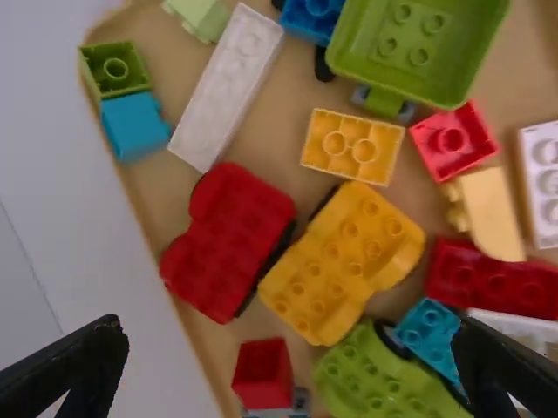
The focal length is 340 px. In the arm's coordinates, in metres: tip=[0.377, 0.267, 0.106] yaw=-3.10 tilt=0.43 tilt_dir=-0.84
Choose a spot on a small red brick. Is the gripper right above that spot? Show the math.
Small red brick: pixel (453, 141)
Spot straight below the gripper: (339, 250)
Gap right in the image ≈ 0.058 m
Gap up in the image ≈ 0.060 m
Image right, in the arm's axes = (cos(yaw), sin(yaw)) = (cos(-3.10), sin(-3.10)) = (-0.999, -0.042)
Image up, in the arm's axes = (-sin(yaw), cos(yaw)) = (0.042, -0.999)
Move = gap right · image right + gap up · image up = 0.058 · (-0.999, -0.042) + 0.060 · (0.042, -0.999) = (-0.055, -0.062) m
Target = tip + move = (0.377, 0.267) + (-0.055, -0.062) = (0.322, 0.205) m
Length of the move = √((-0.055)² + (-0.062)²) = 0.083 m
Lined up (within 0.02 m)? 0.083 ≥ 0.02, so no
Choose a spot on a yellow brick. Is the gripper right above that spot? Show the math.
Yellow brick: pixel (352, 146)
Spot straight below the gripper: (339, 250)
Gap right in the image ≈ 0.007 m
Gap up in the image ≈ 0.058 m
Image right, in the arm's axes = (cos(yaw), sin(yaw)) = (cos(-3.10), sin(-3.10)) = (-0.999, -0.042)
Image up, in the arm's axes = (-sin(yaw), cos(yaw)) = (0.042, -0.999)
Move = gap right · image right + gap up · image up = 0.007 · (-0.999, -0.042) + 0.058 · (0.042, -0.999) = (-0.005, -0.058) m
Target = tip + move = (0.377, 0.267) + (-0.005, -0.058) = (0.372, 0.209) m
Length of the move = √((-0.005)² + (-0.058)²) = 0.058 m
Lined up (within 0.02 m)? 0.058 ≥ 0.02, so no
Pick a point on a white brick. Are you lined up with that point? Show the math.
White brick: pixel (227, 88)
Spot straight below the gripper: (339, 250)
Gap right in the image ≈ -0.066 m
Gap up in the image ≈ 0.094 m
Image right, in the arm's axes = (cos(yaw), sin(yaw)) = (cos(-3.10), sin(-3.10)) = (-0.999, -0.042)
Image up, in the arm's axes = (-sin(yaw), cos(yaw)) = (0.042, -0.999)
Move = gap right · image right + gap up · image up = -0.066 · (-0.999, -0.042) + 0.094 · (0.042, -0.999) = (0.070, -0.091) m
Target = tip + move = (0.377, 0.267) + (0.070, -0.091) = (0.447, 0.176) m
Length of the move = √(0.070² + (-0.091)²) = 0.115 m
Lined up (within 0.02 m)? 0.115 ≥ 0.02, so no
